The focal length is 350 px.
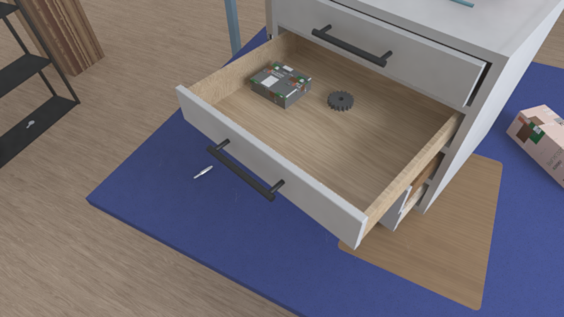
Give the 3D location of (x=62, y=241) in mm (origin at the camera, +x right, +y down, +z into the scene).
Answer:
(-884, 334, 1409)

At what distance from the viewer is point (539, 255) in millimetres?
642

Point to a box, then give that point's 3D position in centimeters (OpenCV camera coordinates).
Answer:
(280, 84), at (-0.3, -13.3, 62.9)

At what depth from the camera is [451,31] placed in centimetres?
46.2

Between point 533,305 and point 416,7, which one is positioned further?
point 533,305

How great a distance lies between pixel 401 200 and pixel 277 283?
25.8 cm

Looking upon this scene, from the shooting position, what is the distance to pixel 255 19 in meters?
2.51

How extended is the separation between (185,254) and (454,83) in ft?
1.80

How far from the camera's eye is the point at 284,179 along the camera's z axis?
0.48 metres

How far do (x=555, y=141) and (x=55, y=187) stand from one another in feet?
5.97

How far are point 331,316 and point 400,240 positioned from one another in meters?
0.20

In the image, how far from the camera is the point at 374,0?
52.3cm

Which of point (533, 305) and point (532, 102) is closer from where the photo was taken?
point (533, 305)

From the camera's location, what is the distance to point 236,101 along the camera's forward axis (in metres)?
0.64

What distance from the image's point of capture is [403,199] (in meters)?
0.55

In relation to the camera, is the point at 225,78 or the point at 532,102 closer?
the point at 225,78

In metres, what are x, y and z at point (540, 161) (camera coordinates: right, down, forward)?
(0.570, 0.006, 0.772)

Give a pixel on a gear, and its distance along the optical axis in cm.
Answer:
(340, 100), 62.2 cm

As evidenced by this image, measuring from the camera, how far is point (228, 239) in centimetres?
67.4
